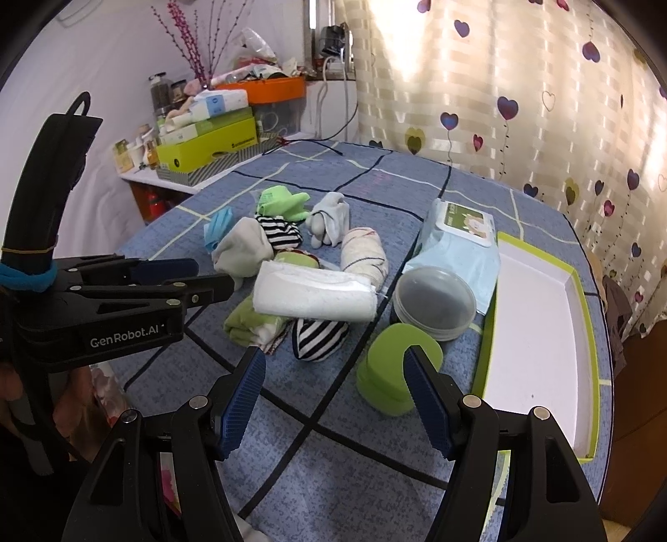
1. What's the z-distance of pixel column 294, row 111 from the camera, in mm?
It's 736 mm away.
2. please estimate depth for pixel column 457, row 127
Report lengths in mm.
It's 494 mm away.
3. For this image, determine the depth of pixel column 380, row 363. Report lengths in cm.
15.6 cm.
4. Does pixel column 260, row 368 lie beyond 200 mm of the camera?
No.
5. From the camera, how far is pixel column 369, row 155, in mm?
Roughly 572 mm.
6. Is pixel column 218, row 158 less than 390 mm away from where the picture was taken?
No.
